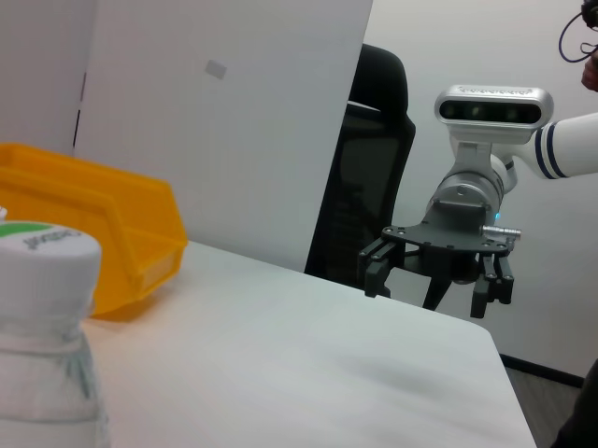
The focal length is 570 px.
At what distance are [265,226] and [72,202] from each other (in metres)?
0.422

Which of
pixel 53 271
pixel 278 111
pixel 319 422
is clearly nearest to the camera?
pixel 53 271

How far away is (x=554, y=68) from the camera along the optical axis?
7.751ft

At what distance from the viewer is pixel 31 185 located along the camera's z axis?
19.33 inches

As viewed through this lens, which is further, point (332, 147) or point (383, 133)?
point (383, 133)

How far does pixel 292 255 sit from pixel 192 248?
0.158 m

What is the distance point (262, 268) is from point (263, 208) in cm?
10.9

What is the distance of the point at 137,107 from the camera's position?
34.01 inches

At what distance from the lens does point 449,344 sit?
2.272ft

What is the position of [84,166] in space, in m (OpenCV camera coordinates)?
(-0.222, -0.064, 0.612)

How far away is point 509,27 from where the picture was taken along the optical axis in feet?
7.700

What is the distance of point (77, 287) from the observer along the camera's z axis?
151 mm

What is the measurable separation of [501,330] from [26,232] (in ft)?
9.087

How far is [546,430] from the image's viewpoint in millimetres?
2230

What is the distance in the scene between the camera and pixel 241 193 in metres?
0.877

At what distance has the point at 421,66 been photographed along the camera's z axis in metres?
2.412

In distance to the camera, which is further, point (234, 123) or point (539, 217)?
point (539, 217)

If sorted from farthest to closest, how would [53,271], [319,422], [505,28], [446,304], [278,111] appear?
[446,304], [505,28], [278,111], [319,422], [53,271]

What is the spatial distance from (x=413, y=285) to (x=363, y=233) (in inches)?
31.37

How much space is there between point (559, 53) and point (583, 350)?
1.340 m

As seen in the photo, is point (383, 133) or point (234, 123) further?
point (383, 133)

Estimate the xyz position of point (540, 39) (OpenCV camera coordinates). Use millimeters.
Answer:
(1012, -764, 2345)

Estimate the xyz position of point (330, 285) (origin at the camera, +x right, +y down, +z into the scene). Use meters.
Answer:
(0.055, 0.085, 0.819)
